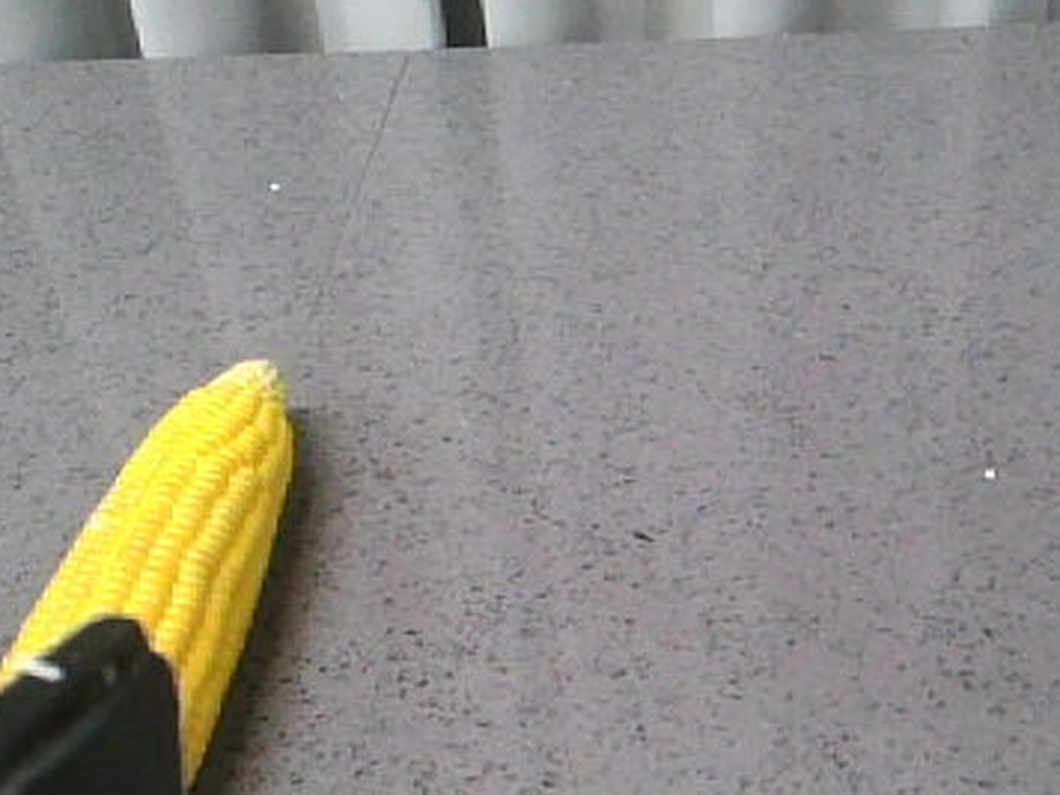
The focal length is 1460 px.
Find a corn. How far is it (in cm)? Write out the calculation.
Position in the image: (171, 552)
Opposite edges: (97, 512), (256, 586)
Apparent size = √((256 − 97)² + (586 − 512)²) = 175 px
Actual size ≈ 4.5 cm
Depth = focal length × actual size ÷ apparent size = 1460 × 4.5 ÷ 175 = 37.5 cm
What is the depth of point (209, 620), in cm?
36.3
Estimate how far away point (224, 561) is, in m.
0.377
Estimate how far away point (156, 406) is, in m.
0.497
